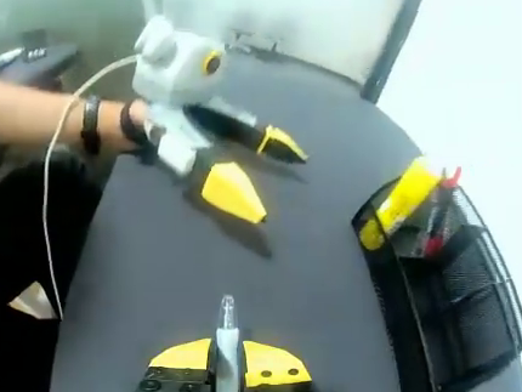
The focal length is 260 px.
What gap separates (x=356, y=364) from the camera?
0.555 feet

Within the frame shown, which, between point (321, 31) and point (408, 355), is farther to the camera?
point (321, 31)

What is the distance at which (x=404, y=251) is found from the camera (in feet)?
0.879

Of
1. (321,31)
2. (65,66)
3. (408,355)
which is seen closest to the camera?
(408,355)

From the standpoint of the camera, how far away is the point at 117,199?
0.216 metres

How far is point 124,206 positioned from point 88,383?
15.7 cm

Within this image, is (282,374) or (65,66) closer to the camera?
(282,374)

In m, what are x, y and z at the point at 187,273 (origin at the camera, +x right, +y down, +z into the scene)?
(-0.056, 0.060, 0.187)

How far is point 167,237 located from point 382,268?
0.211 m

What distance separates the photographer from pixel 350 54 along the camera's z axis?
802 mm

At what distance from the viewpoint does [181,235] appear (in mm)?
210

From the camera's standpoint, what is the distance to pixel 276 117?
446mm

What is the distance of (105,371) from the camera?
11.3 cm

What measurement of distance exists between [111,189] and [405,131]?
2.623ft

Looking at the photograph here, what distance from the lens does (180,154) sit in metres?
0.187

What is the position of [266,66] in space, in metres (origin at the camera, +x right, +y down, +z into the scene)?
(0.026, -0.411, 0.739)

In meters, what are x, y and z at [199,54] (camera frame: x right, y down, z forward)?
(-0.049, -0.123, 0.194)

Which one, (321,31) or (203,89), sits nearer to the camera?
(203,89)

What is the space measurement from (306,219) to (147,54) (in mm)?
227

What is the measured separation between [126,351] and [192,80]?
8.68 inches

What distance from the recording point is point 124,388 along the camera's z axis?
0.110 metres

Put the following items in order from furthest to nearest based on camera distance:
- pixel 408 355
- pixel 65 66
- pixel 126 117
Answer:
pixel 65 66 → pixel 126 117 → pixel 408 355

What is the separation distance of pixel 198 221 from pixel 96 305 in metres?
0.116
